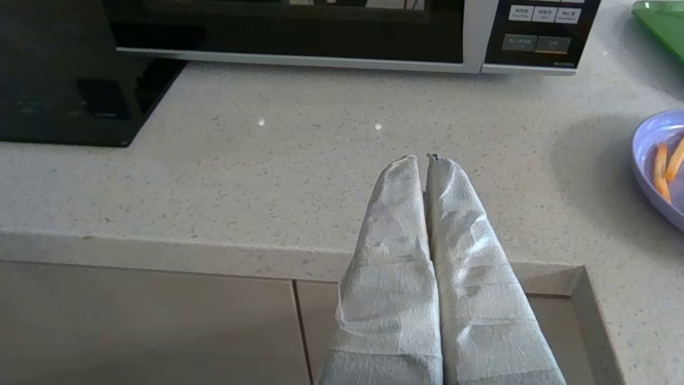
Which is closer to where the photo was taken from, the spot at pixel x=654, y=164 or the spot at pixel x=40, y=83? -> spot at pixel x=654, y=164
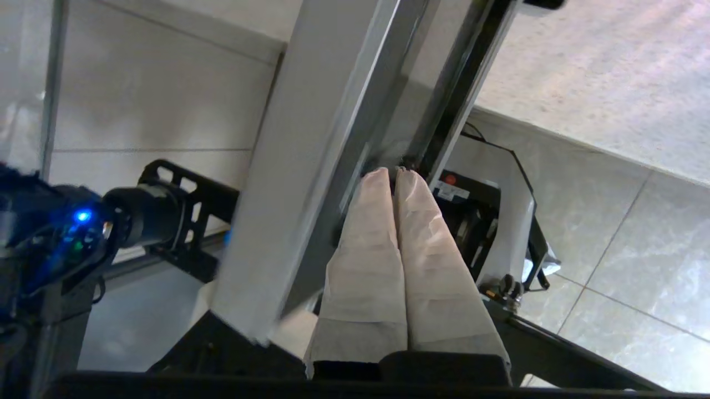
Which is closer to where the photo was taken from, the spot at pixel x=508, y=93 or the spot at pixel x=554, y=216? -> spot at pixel x=508, y=93
